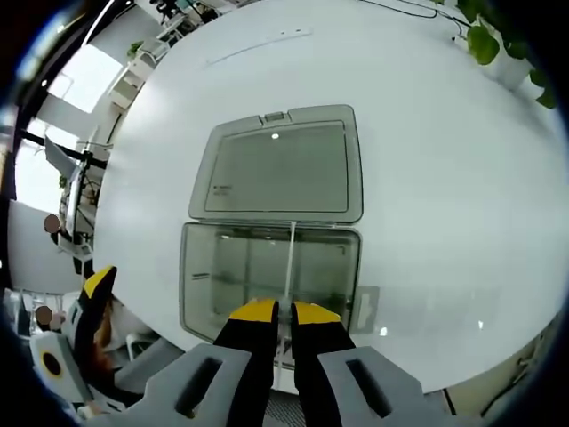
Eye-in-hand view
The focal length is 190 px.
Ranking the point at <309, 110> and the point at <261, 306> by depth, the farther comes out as the point at <309, 110>.
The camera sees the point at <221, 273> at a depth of 7.9 in.
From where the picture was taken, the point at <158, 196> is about 10.6 in away.
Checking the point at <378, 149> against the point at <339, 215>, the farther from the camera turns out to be the point at <378, 149>.
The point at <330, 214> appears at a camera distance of 5.4 in.
